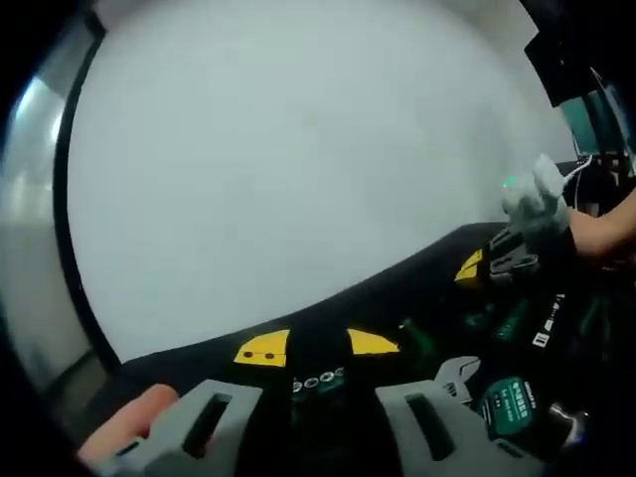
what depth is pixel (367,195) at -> About 50.2 centimetres
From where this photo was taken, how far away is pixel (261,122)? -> About 42.3 centimetres
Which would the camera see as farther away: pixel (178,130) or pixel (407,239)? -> Pixel (407,239)
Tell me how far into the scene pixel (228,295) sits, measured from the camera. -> About 42.7 centimetres
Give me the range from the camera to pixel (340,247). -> About 49.0 centimetres
